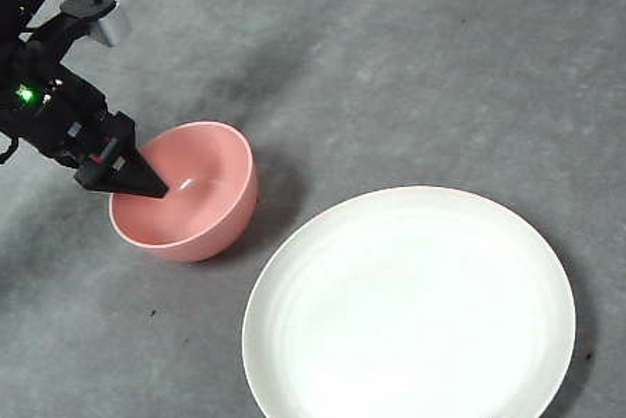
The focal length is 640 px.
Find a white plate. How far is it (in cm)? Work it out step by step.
Position in the image: (408, 320)
Edges: (242, 332), (574, 332)
Apparent size = 574 - 242 = 332 px
Actual size ≈ 20.1 cm
Depth = focal length · actual size / apparent size = 640 · 20.1 / 332 = 38.7 cm
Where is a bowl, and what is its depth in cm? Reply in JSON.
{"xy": [203, 157], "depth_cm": 52.7}
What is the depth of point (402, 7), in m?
0.572
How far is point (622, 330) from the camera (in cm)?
36.8
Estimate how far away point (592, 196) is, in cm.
41.6
